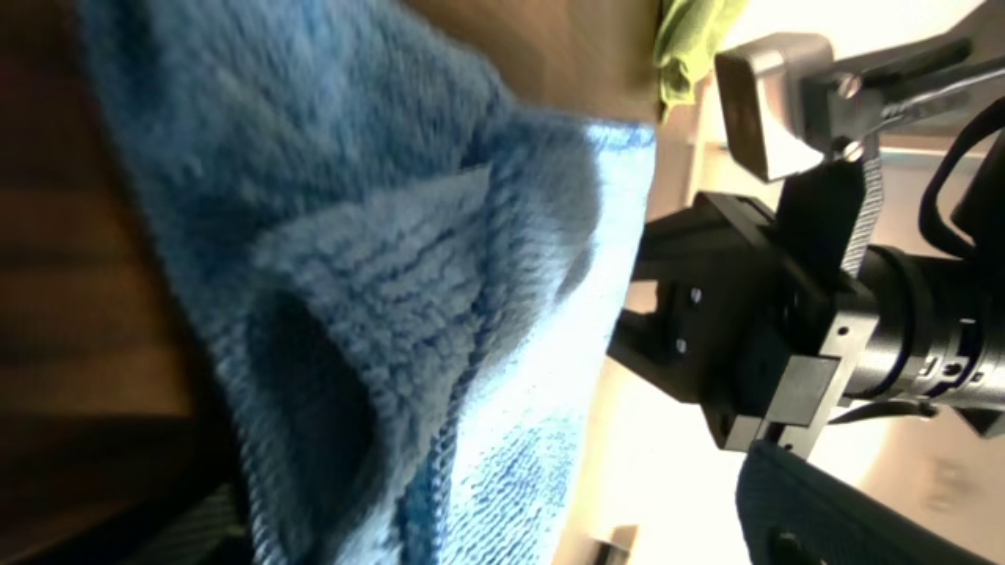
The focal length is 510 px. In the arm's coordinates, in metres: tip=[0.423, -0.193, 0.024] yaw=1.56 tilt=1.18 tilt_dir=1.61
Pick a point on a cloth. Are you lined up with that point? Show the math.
Cloth: pixel (693, 46)
Spot straight below the gripper: (322, 408)
Error right in the image ≈ 0.402 m
Error up in the image ≈ 0.084 m
Image right, in the arm's axes = (cos(yaw), sin(yaw)) = (cos(1.56), sin(1.56)) = (0.011, 1.000)
Image up, in the arm's axes = (-sin(yaw), cos(yaw)) = (-1.000, 0.011)
Move = error right × image right + error up × image up = 0.402 × (0.011, 1.000) + 0.084 × (-1.000, 0.011) = (-0.080, 0.403) m
Goal = tip + move = (0.423, -0.193) + (-0.080, 0.403) = (0.343, 0.210) m
Length of the move = √((-0.080)² + 0.403²) = 0.411 m
Lined up (within 0.02 m)? 0.411 ≥ 0.02, so no
